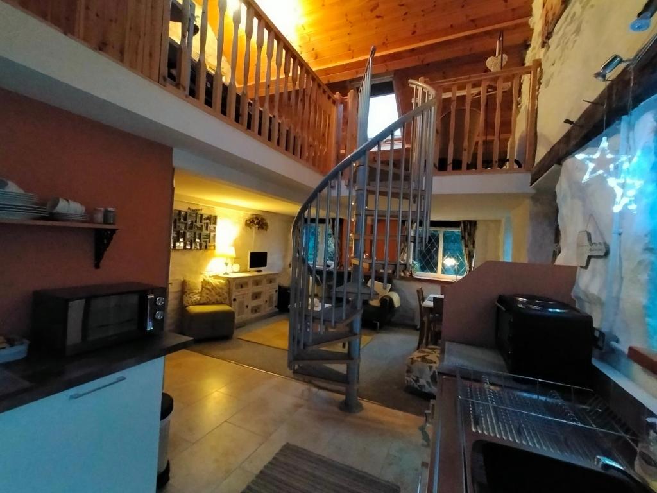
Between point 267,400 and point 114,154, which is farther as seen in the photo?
point 267,400

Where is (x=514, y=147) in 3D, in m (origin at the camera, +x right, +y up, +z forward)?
(2.12, 1.13, 3.18)

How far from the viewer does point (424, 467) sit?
2.97 feet

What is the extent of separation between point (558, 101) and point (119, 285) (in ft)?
10.5

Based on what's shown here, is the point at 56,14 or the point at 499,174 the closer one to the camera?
the point at 56,14

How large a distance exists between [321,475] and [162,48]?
2.71 metres

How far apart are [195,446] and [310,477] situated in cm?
86

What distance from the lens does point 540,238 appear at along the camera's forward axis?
2.65 meters

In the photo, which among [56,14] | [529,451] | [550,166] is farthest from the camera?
[550,166]

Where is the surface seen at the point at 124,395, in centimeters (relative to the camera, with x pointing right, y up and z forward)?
(-95, -69, 129)

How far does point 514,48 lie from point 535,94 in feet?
7.72

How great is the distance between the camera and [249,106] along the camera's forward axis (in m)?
2.43

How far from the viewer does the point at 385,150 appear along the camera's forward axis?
488 cm

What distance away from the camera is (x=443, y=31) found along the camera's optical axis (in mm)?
3941

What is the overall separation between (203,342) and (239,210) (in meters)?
2.39

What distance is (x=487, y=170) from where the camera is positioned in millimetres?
2740

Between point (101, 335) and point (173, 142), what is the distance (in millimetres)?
1259

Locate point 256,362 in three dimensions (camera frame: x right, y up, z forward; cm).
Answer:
(-89, -142, 342)

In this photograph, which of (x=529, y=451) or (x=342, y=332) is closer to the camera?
(x=529, y=451)

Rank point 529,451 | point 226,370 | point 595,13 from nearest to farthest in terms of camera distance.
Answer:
1. point 529,451
2. point 595,13
3. point 226,370

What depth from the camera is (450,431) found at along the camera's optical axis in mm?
913

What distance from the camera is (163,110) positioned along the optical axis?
1.57 m

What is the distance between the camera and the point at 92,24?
1318mm
